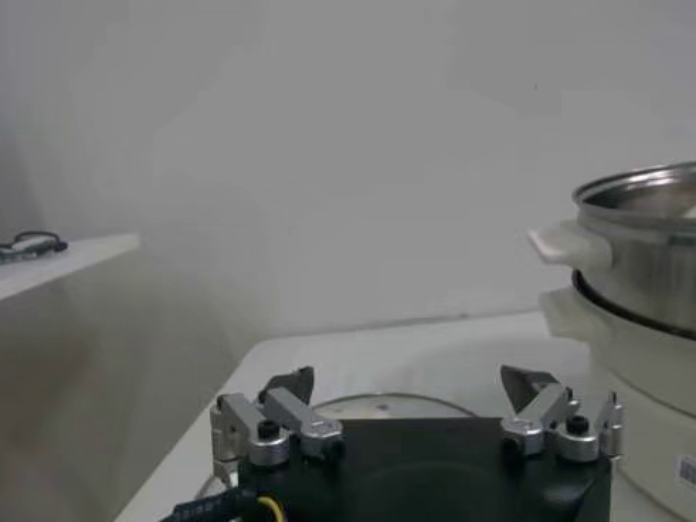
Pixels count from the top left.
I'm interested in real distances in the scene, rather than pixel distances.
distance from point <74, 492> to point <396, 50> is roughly 99.1 cm
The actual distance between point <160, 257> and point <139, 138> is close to 18.5 cm.
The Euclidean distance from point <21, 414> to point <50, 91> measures 58.4 cm.
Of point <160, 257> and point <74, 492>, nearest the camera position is point <160, 257>.
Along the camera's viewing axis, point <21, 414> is 89.8 cm out.
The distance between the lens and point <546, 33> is 59.9 cm.
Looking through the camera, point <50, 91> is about 72.8 cm away.
